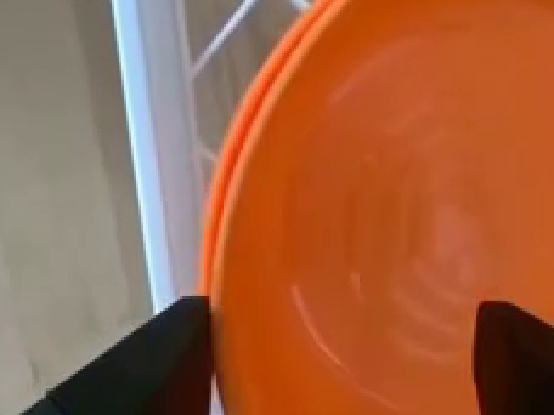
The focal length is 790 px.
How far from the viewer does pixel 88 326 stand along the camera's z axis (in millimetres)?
318

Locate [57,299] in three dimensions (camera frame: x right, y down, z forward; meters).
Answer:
(-0.088, 0.037, 0.315)

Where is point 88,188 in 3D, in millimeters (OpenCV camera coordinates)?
(-73, -8, 308)

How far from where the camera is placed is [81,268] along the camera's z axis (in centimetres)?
31.3

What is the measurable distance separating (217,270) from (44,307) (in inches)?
9.04

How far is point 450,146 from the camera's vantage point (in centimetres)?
13.9

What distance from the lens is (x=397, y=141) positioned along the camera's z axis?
137 mm

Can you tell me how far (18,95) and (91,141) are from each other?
0.104 feet

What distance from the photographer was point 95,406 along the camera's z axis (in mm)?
72

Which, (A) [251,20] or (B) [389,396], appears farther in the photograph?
(A) [251,20]

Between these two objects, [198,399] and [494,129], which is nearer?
[198,399]

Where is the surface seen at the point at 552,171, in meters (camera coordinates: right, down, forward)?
(0.050, -0.007, 0.142)

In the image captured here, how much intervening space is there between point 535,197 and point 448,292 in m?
0.023

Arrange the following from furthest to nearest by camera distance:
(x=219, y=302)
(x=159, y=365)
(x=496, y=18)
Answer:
(x=496, y=18)
(x=219, y=302)
(x=159, y=365)

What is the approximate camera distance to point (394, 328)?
143 millimetres

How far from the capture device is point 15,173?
30.4 cm

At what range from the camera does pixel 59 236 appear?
310mm

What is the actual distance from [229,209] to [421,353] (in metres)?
0.058

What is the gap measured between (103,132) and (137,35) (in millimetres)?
159

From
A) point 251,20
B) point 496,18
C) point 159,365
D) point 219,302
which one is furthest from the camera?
point 251,20

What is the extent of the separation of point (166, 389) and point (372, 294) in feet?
0.230

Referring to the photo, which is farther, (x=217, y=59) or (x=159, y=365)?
(x=217, y=59)

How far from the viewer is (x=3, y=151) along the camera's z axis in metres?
0.302
